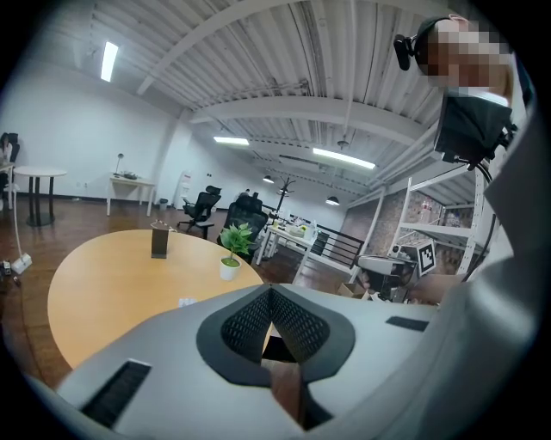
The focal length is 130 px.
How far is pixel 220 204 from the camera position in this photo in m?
5.761

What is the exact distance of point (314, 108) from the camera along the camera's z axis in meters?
1.634

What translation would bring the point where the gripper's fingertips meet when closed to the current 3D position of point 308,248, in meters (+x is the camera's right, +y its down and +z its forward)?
(0.589, 0.488, 1.938)

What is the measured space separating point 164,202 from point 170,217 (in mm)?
674

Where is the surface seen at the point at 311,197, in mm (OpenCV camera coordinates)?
(1637, -785, 5286)

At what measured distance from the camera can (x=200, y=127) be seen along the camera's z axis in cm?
354.9

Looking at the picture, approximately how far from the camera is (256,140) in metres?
4.246

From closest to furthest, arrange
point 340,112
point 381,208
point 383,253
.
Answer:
1. point 340,112
2. point 383,253
3. point 381,208

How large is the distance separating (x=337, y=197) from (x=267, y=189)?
302.5 centimetres

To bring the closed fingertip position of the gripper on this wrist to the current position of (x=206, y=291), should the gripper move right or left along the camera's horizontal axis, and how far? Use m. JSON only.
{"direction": "left", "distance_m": 0.304}

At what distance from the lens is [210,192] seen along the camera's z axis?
2477mm

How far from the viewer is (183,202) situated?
12.516ft

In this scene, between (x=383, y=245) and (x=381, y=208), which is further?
(x=381, y=208)

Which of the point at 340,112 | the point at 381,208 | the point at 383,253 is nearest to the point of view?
the point at 340,112

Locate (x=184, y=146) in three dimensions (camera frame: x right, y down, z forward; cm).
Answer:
(-264.6, -210.8, 322.5)

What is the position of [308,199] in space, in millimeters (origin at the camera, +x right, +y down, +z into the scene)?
(1531, -677, 5314)

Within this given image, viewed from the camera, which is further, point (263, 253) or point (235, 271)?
point (263, 253)

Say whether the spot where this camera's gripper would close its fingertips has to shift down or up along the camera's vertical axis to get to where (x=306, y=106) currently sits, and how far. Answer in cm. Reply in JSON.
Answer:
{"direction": "up", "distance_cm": 181.8}

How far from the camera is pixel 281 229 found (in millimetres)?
2407

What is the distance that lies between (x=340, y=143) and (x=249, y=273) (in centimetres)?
238.1

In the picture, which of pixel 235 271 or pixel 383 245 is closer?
pixel 235 271

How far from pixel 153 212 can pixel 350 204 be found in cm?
672.0

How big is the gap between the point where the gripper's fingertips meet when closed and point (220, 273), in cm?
64.2

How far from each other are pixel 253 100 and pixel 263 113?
0.423 meters

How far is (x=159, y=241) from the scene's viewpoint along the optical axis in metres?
0.550

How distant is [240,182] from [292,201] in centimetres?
279.0

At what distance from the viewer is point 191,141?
11.686ft
